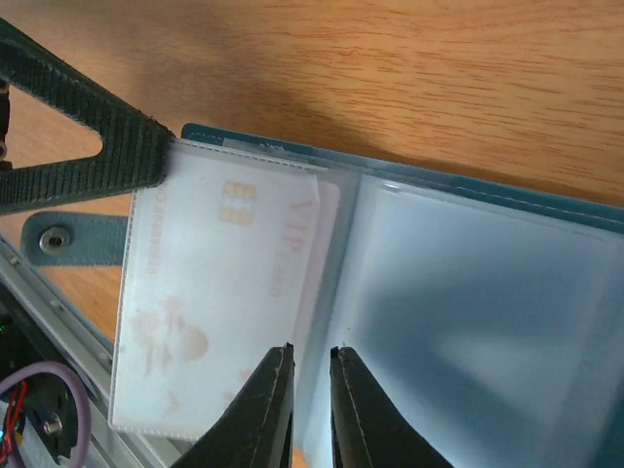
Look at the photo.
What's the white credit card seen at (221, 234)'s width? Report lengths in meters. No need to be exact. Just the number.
0.05

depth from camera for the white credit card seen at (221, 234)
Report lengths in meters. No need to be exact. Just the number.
0.10

